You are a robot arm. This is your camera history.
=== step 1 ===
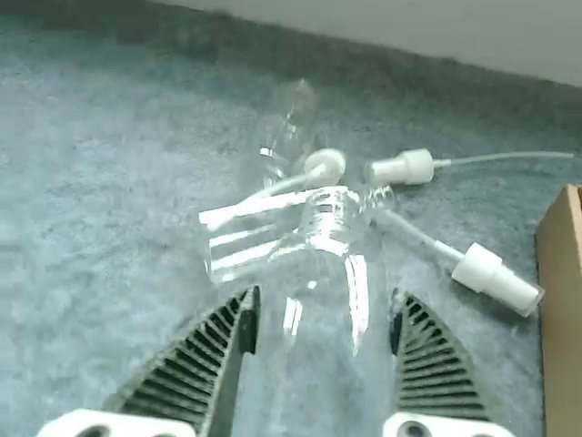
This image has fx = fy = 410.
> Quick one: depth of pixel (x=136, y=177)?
~274 millimetres
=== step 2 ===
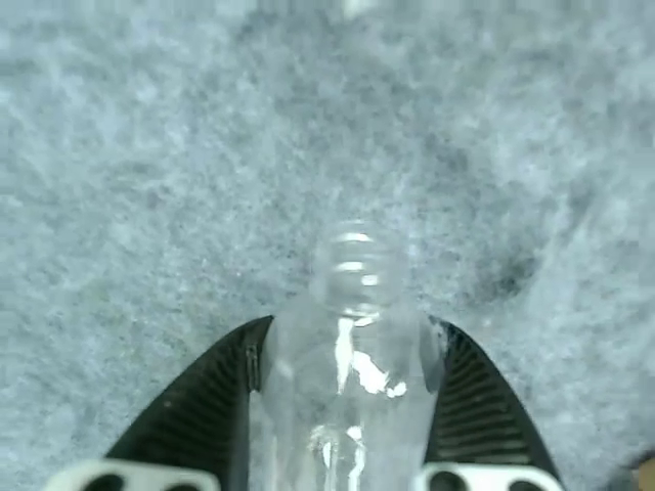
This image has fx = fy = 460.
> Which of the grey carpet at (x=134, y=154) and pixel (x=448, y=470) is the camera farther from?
the grey carpet at (x=134, y=154)
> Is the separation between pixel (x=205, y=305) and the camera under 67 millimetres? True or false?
false
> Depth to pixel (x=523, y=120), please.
~105 millimetres
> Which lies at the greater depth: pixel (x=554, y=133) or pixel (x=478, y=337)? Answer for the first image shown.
pixel (x=554, y=133)
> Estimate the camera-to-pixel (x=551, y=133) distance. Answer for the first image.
~339 millimetres
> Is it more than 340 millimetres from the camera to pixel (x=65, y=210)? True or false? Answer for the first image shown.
false
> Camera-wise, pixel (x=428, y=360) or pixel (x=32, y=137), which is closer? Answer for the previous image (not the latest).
pixel (x=428, y=360)
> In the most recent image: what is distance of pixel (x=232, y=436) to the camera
~87 millimetres
